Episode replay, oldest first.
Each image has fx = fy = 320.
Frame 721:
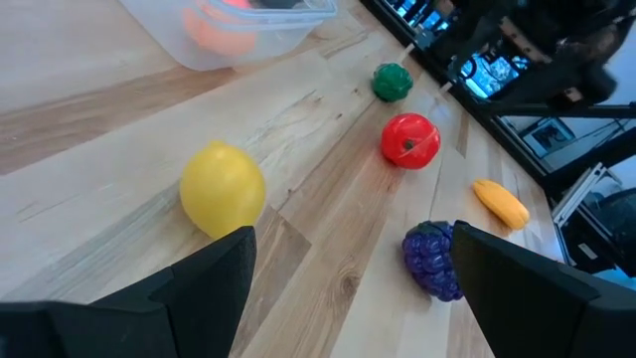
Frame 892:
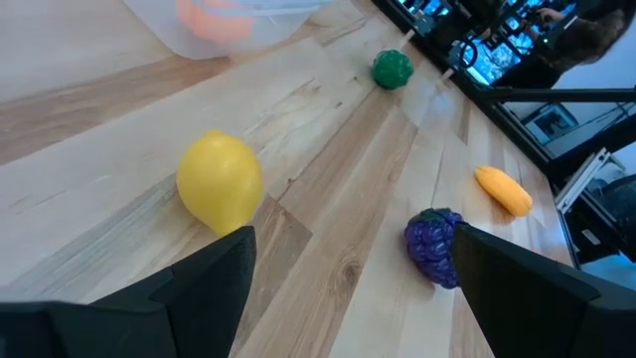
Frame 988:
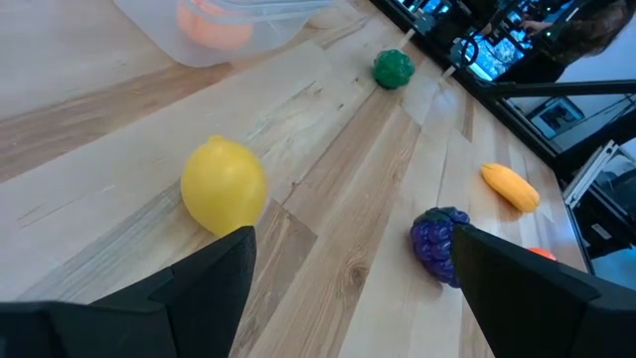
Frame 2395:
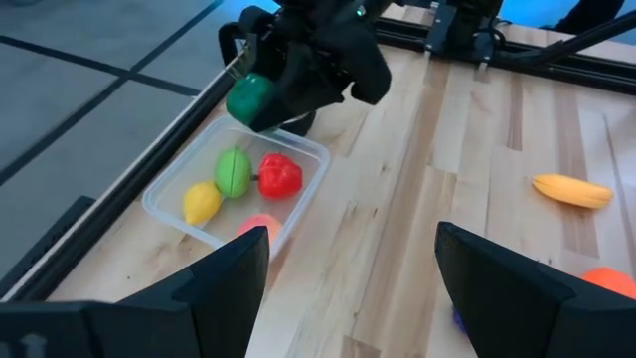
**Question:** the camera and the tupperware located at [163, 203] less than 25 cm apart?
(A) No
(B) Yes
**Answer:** (A)

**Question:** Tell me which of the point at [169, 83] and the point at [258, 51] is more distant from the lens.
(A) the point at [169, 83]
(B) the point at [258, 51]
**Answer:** (A)

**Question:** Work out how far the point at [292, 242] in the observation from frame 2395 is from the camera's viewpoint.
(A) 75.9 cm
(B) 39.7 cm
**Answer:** (B)

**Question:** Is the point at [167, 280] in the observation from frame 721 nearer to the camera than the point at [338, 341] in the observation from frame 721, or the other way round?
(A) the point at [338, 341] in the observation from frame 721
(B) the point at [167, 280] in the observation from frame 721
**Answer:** (B)

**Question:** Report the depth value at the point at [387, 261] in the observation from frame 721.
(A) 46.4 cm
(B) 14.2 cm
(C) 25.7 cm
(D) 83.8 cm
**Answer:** (C)

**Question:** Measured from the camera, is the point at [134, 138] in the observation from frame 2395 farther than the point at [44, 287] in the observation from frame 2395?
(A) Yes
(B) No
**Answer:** (A)

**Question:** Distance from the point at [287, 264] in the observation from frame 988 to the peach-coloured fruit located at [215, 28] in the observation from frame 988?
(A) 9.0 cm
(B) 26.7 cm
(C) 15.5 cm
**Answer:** (C)

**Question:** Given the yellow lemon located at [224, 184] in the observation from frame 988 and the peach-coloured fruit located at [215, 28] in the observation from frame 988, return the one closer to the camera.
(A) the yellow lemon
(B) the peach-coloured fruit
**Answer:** (A)

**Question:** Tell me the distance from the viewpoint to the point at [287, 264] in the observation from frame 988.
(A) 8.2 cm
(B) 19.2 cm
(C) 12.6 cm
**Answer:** (B)

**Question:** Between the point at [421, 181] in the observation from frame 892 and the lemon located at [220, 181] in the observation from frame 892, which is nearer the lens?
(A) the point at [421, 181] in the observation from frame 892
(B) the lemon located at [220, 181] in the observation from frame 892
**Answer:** (B)

